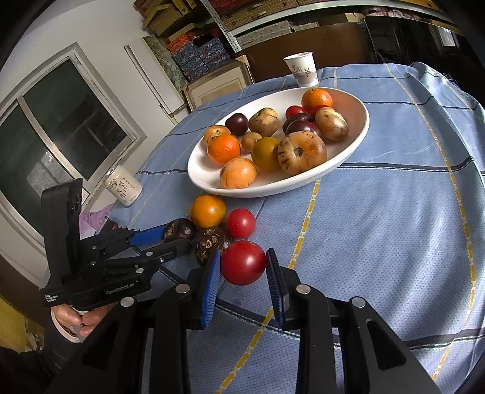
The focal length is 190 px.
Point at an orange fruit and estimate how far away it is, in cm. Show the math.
Pixel: (224, 148)
Endpoints: (209, 157), (238, 141)
Span in pixels = √((238 - 209)² + (157 - 141)²) = 33 px
True span ≈ 4.4 cm
Depth = focal length × true span / span in pixels = 190 × 4.4 / 33 = 25.3 cm
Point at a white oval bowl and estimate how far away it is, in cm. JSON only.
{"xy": [202, 171], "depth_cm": 25.3}
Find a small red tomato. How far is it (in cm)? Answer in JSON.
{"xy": [292, 110], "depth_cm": 23.5}
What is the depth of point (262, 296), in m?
0.136
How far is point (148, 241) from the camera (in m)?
0.212
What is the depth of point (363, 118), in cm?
16.2
